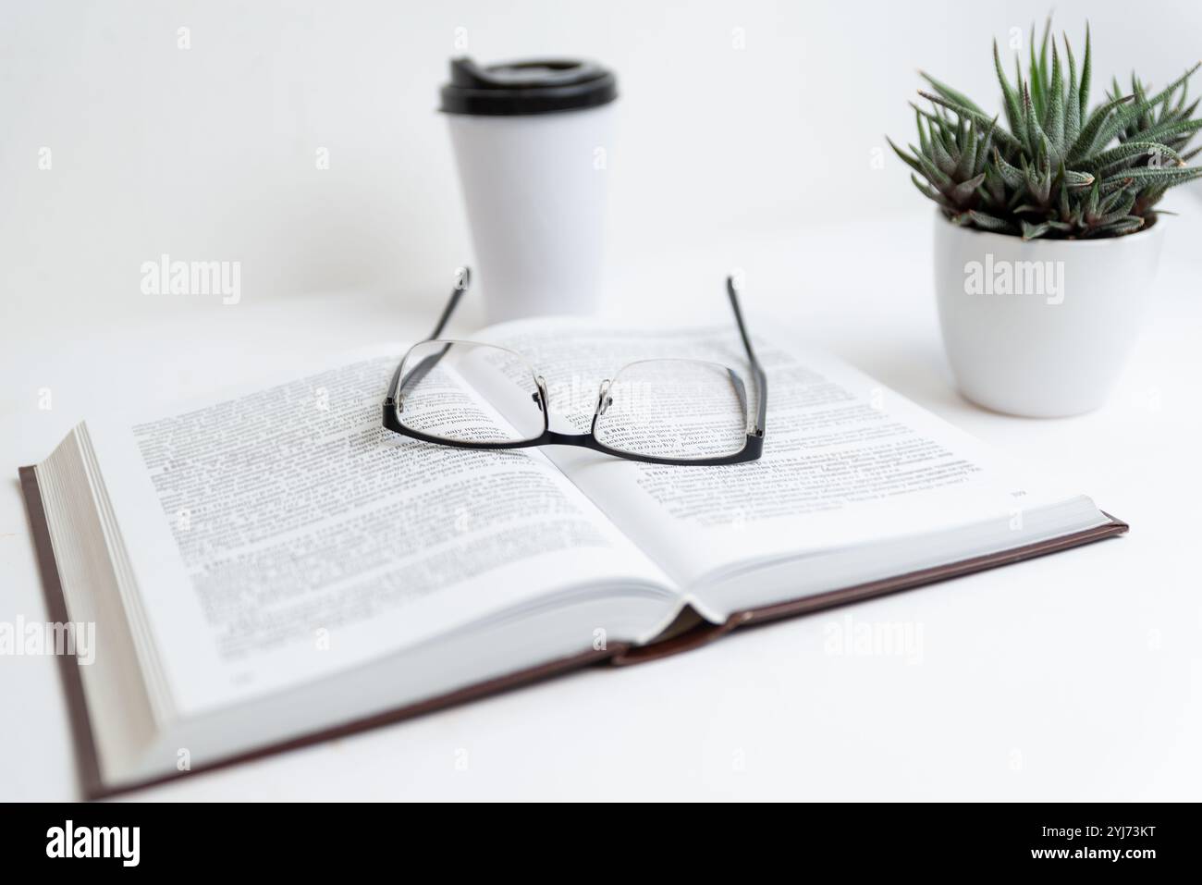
| real length of the eyeglasses (m) | 0.135 |
| the eyeglasses depth (m) | 0.592 |
| the open book major axis length (m) | 0.333 |
| the paper coffee cup at (533,180) z distance from camera (m) | 0.700 |
| 3D distance between the eyeglasses at (621,409) and the open book at (476,547) (m) | 0.115 |
